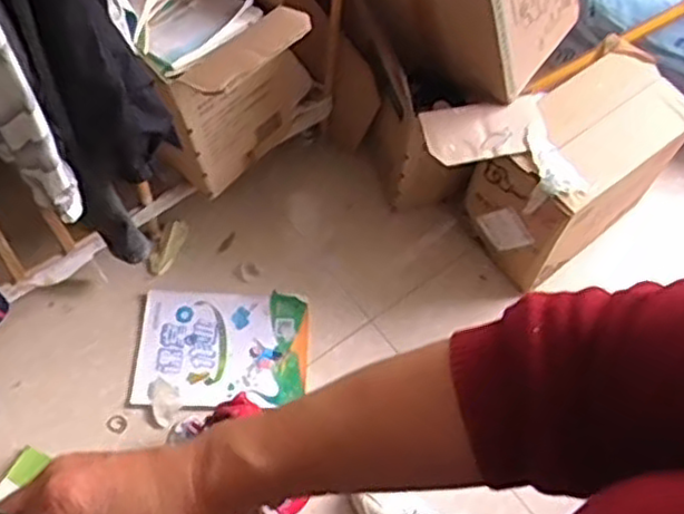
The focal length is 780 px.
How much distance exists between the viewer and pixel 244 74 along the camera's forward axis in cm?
112.1

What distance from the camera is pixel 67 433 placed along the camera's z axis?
4.512 ft

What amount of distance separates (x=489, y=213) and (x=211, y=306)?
56.1cm

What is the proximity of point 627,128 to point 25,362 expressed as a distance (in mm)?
1230

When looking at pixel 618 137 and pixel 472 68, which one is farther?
pixel 618 137

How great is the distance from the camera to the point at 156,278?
1513 millimetres

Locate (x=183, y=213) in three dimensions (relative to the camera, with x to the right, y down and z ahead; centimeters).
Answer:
(-32.1, -8.9, 157.6)

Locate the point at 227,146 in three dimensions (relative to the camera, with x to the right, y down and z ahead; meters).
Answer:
(-0.204, -0.198, 1.385)

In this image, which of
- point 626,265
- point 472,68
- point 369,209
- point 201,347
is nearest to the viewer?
point 472,68

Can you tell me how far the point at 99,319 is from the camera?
1.48 metres

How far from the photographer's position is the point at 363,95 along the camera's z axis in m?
1.55

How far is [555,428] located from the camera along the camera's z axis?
0.35 m

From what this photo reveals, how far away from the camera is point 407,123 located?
4.532 feet

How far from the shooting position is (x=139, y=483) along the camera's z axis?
412mm

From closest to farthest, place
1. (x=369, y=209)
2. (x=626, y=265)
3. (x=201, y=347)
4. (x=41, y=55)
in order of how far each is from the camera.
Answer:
(x=41, y=55), (x=201, y=347), (x=369, y=209), (x=626, y=265)

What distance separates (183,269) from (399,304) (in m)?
0.43

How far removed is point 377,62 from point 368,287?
17.25 inches

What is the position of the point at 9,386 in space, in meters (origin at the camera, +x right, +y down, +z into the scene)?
(-0.588, 0.227, 1.403)

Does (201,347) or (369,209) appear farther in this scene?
(369,209)

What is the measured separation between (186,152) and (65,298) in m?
0.38

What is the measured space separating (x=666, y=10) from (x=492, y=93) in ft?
2.37

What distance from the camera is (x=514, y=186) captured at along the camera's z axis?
137.9 centimetres

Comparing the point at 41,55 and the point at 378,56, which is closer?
the point at 41,55
